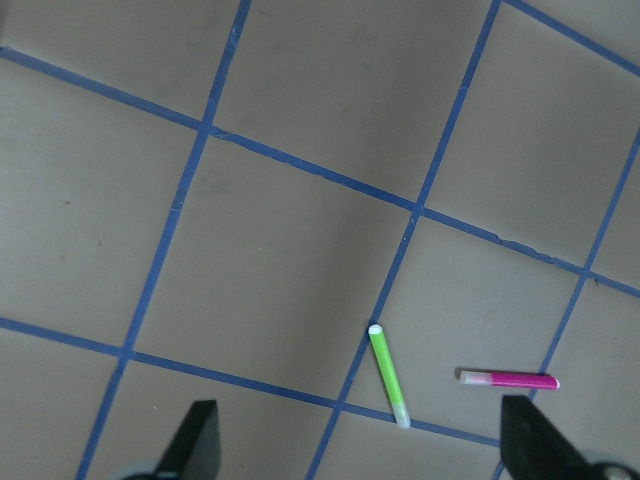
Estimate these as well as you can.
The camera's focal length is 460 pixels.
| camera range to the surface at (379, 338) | 51.4cm |
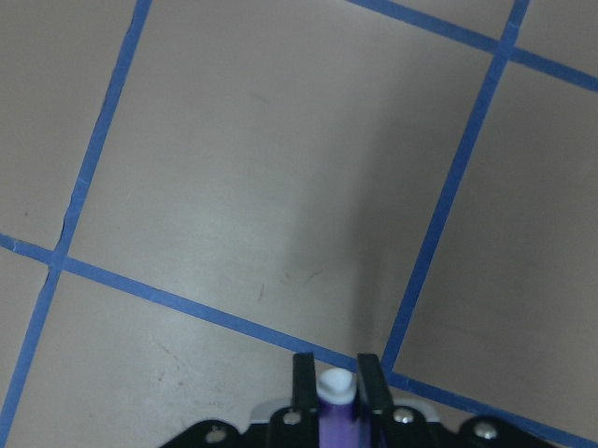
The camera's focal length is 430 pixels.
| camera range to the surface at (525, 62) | 29.1cm |
